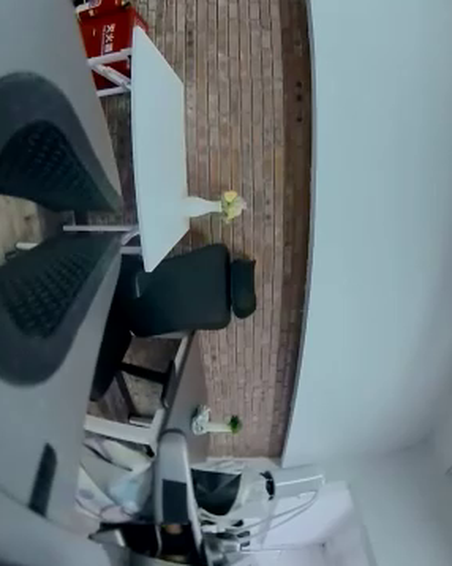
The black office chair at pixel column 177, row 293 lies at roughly 131cm from the camera.
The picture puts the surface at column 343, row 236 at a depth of 118cm.
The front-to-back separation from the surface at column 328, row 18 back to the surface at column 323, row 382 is 102cm.
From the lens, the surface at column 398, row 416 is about 194cm away.
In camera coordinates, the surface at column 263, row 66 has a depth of 93cm.
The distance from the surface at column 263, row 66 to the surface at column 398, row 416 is 303cm.
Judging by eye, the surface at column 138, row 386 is 204cm from the camera.
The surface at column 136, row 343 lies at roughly 181cm from the camera.
